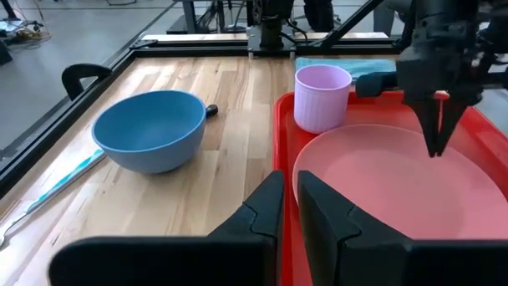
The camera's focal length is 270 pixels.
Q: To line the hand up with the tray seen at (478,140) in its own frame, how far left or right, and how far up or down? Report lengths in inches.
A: right 12.5 inches / down 3.7 inches
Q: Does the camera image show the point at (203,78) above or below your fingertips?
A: above
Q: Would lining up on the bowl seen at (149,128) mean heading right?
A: no
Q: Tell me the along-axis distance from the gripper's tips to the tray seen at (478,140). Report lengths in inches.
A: 11.7 inches
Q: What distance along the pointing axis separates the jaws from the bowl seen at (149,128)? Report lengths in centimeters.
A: 31.8 centimeters
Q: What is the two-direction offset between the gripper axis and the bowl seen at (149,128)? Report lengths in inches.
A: left 8.1 inches / down 3.1 inches
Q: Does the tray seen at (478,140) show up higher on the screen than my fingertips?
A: yes
